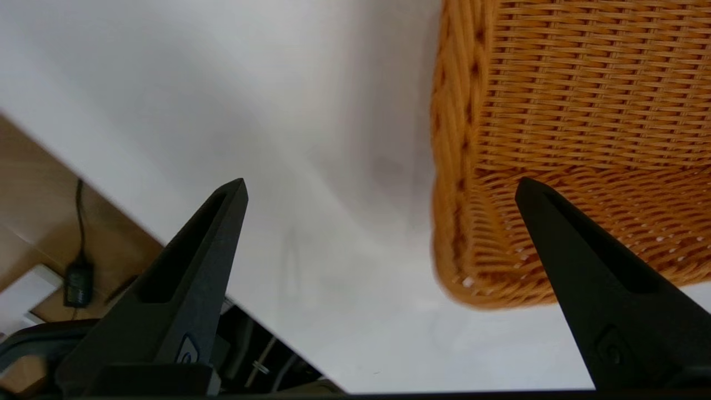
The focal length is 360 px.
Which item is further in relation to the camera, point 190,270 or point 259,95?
point 259,95

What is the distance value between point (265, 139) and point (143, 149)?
2.42 inches

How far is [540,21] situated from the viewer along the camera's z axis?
205mm

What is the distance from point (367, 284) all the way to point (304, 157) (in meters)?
0.099

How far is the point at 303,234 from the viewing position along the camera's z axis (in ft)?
0.723

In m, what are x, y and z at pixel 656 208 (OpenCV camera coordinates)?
(0.189, 0.002, 0.227)

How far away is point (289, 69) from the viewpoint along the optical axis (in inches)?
7.29

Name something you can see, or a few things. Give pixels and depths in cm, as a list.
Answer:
- basket (578,111): 23.2 cm

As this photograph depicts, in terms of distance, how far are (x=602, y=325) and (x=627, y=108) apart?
21.9 cm

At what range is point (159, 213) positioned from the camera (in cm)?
19.5

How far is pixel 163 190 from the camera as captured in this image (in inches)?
7.53

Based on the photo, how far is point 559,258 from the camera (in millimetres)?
99

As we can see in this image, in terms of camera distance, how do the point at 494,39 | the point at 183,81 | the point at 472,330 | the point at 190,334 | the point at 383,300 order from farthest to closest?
1. the point at 472,330
2. the point at 383,300
3. the point at 494,39
4. the point at 183,81
5. the point at 190,334

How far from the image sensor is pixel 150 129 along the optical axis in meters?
0.179

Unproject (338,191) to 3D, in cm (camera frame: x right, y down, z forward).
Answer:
(-1.4, -0.8, 21.6)

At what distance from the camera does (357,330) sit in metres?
0.258

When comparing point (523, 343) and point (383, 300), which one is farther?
point (523, 343)

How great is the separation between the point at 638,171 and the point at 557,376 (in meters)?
0.205
